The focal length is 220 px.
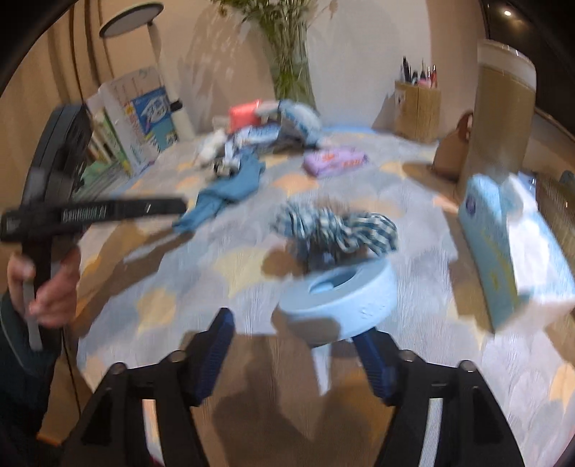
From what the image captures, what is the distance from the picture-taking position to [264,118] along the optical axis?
1.083 ft

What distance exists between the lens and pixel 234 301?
162 millimetres

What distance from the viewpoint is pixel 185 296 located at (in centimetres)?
17.2

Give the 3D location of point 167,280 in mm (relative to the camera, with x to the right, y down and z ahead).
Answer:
(-116, 26, 187)

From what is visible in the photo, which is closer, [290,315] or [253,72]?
[290,315]

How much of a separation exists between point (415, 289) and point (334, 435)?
0.11 m

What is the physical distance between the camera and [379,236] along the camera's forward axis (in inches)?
4.91

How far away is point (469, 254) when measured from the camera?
148 millimetres

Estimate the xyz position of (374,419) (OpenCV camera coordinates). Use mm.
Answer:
(48, 94, 92)

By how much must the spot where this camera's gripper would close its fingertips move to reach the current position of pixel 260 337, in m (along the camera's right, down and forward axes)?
(-0.021, 0.020, 0.011)

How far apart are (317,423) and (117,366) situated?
0.11 metres

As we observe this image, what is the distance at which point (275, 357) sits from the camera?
130 mm

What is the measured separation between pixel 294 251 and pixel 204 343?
0.386 ft

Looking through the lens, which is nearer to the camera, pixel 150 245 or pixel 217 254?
pixel 217 254

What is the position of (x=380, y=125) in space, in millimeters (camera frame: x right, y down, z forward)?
(197, -277, 392)

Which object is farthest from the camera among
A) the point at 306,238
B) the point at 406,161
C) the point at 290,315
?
the point at 406,161

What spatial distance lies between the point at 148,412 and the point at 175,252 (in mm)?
160

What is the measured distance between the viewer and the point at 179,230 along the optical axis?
8.99 inches

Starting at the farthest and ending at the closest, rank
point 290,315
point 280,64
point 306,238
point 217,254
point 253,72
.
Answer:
point 253,72, point 280,64, point 217,254, point 306,238, point 290,315

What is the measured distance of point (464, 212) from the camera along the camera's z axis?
0.528 feet

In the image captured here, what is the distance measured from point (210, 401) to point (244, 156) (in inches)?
11.93

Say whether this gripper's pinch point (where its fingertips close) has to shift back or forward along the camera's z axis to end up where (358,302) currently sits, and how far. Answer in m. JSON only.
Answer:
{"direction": "back", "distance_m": 0.041}

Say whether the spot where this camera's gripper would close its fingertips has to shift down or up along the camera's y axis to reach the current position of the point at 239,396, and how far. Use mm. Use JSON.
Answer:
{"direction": "down", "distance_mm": 52}

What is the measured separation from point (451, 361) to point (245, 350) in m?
0.14

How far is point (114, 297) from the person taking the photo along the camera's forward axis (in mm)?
182

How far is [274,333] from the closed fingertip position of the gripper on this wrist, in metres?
0.02

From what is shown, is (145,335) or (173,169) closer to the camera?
(145,335)
